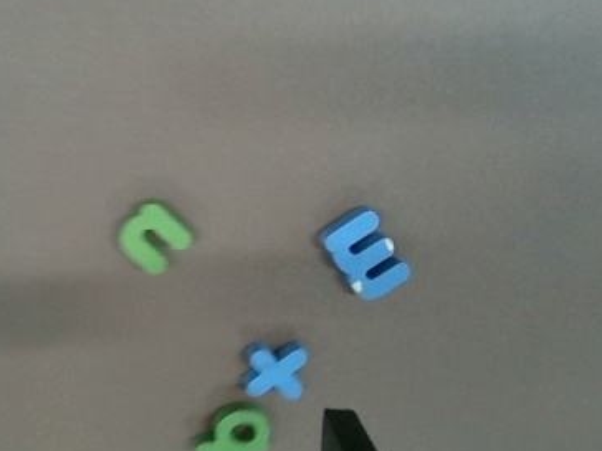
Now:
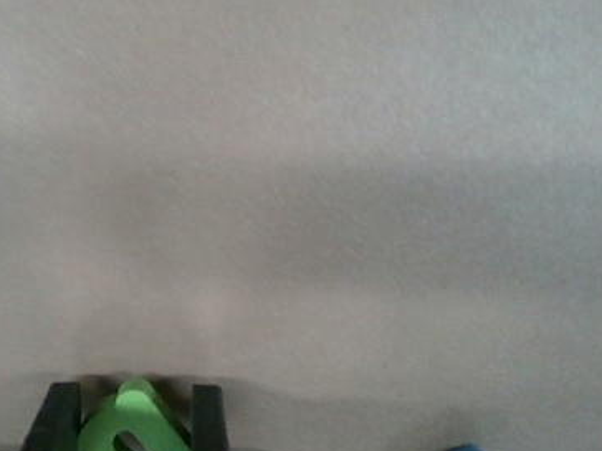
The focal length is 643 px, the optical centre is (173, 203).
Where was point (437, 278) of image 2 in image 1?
[335, 104]
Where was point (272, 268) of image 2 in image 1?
[232, 108]
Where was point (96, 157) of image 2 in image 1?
[114, 47]
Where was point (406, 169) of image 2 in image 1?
[311, 36]
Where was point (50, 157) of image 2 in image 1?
[84, 50]
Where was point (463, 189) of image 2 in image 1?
[348, 45]
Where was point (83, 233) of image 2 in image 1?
[111, 98]
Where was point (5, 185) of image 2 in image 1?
[57, 72]
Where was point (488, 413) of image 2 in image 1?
[372, 185]
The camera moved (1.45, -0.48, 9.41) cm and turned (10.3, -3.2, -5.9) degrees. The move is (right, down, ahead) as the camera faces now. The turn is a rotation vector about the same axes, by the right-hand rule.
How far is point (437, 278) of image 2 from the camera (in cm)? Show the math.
Match in image 1: (335, 104)
Lens distortion: small
Without the rotation = (335, 104) rotated by (-10.3, 3.2, 5.9) degrees = (376, 239)
Disparity in x = 376 - 437 = -61 px
Pixels from centre = 376 - 173 = 203 px
Depth = (focal length * move right - pixels from centre * move ahead) / disparity = (643 * 1.45 - 203 * 9.41) / (-61) = (932.35 - 1910.23) / (-61) = -977.88 / (-61) = 16.0 cm
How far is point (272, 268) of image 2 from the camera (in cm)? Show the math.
Match in image 1: (232, 108)
Lens distortion: small
Without the rotation = (232, 108) rotated by (-10.3, 3.2, 5.9) degrees = (271, 232)
Disparity in y = 232 - 268 = -36 px
Pixels from centre = 232 - 203 = 29 px
Depth = (focal length * move down - pixels from centre * move ahead) / disparity = (643 * (-0.48) - 29 * 9.41) / (-36) = (-308.64 - 272.89) / (-36) = -581.53 / (-36) = 16.2 cm
